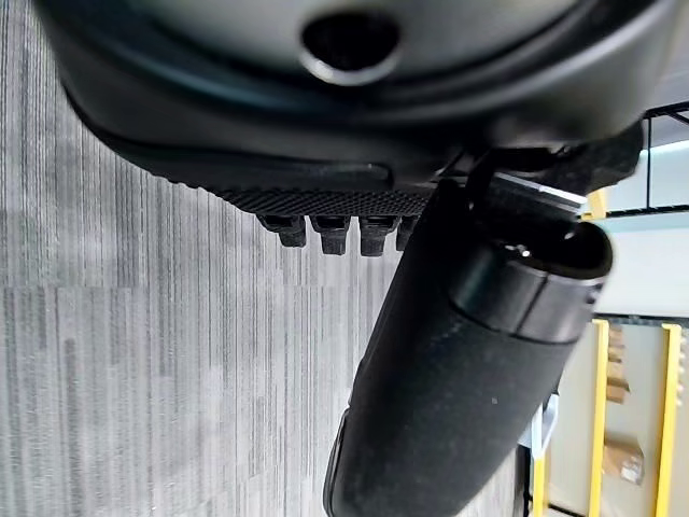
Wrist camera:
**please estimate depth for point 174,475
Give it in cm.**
Close to 63.7 cm.

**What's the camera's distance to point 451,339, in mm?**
The camera is 69 mm from point 451,339.

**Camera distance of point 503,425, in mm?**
75 mm, roughly.

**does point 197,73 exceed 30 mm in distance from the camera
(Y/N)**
Y

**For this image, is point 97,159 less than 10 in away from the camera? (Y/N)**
N

